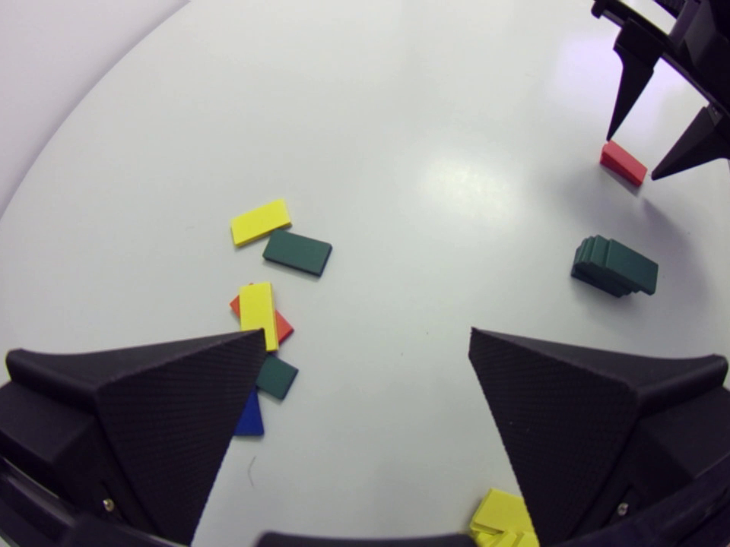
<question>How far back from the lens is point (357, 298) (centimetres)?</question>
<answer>Roughly 20.6 cm from the viewpoint.</answer>
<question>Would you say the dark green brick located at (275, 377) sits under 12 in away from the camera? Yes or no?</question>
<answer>yes</answer>
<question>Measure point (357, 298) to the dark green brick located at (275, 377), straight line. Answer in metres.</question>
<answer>Roughly 0.067 m.</answer>
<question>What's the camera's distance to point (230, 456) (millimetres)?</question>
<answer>About 179 mm.</answer>
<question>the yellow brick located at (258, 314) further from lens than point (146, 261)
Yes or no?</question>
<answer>no</answer>
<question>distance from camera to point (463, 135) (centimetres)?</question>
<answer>24.1 cm.</answer>
